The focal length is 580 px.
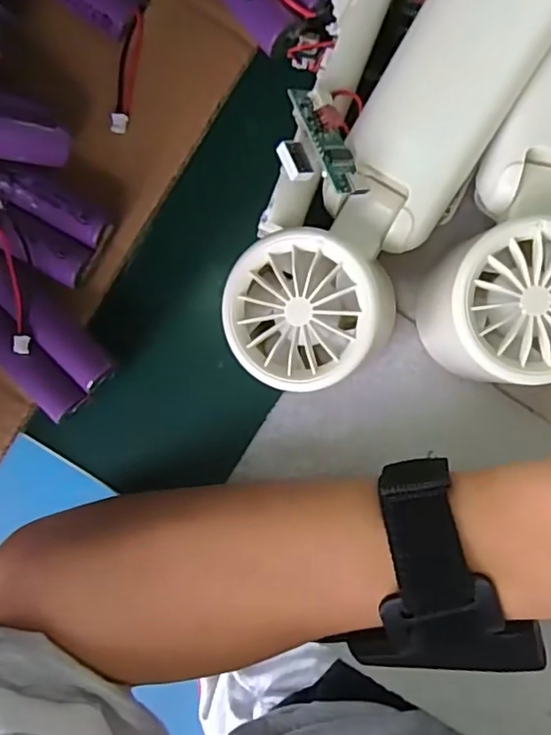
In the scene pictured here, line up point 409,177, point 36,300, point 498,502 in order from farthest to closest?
point 36,300
point 409,177
point 498,502

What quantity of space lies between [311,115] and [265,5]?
7.2 centimetres

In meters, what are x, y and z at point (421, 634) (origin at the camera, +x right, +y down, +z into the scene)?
(0.045, 0.083, 0.176)

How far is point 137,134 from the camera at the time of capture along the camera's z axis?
255 mm

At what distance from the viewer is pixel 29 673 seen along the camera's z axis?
7.71 inches

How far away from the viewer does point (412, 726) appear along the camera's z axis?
278 millimetres

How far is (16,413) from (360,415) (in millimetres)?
153

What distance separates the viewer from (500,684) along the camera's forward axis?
9.83 inches

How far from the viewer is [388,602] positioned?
0.577ft

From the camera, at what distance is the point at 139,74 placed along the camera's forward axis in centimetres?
25.5

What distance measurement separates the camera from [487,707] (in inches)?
9.82

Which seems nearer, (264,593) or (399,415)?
(264,593)

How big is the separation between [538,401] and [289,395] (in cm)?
10.4

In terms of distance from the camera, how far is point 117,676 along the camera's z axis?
0.205 metres

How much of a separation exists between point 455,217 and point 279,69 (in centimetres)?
9.9

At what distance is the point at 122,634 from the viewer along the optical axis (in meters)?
0.198

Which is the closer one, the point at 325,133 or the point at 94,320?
the point at 325,133

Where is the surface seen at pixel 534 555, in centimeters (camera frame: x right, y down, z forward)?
(7.6, 5.5, 16.9)

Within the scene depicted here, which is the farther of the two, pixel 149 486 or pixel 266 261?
pixel 149 486

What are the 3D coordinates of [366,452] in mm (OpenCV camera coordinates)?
(39, 37, 248)

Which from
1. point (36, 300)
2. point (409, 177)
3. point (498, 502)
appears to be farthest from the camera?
point (36, 300)

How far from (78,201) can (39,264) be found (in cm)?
3.0

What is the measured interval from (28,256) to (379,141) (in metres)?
0.140
